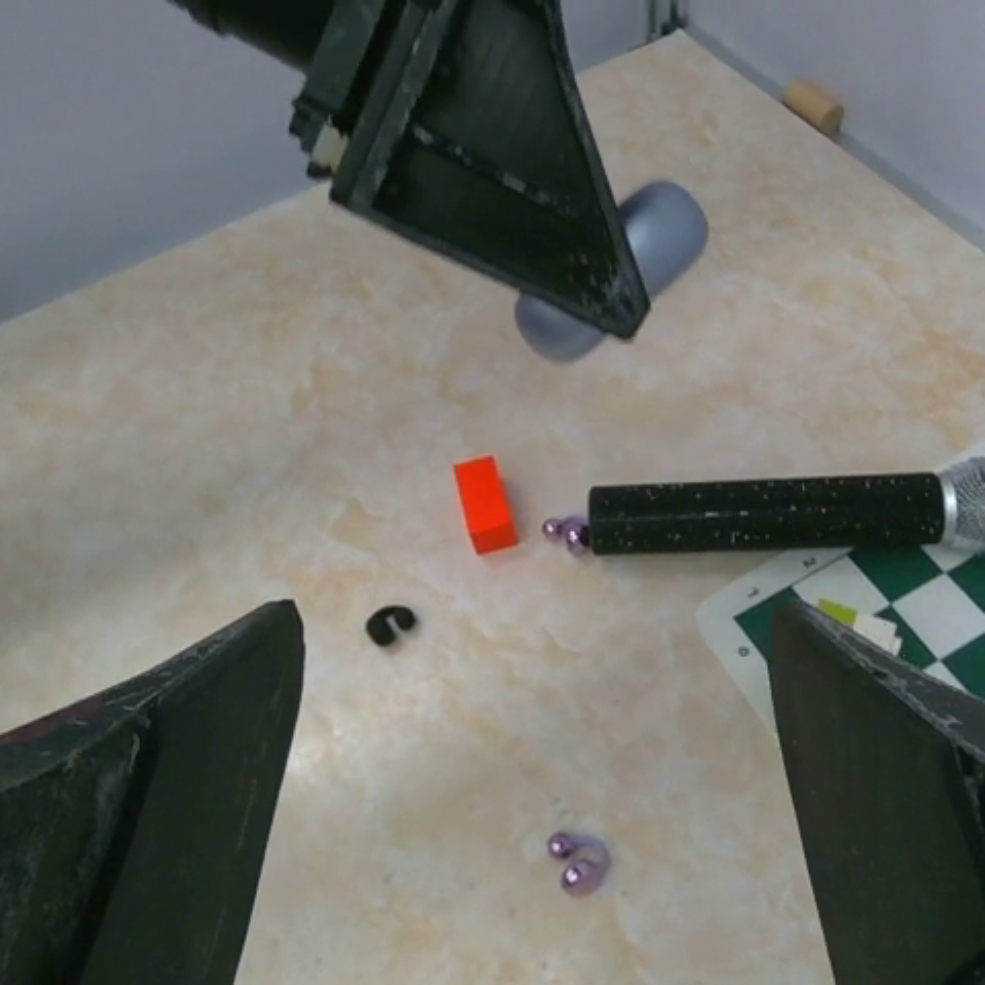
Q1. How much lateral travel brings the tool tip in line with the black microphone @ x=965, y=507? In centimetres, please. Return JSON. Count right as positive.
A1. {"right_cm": 21.2}

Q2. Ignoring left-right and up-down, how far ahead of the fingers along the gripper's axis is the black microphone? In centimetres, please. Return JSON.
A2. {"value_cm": 20.6}

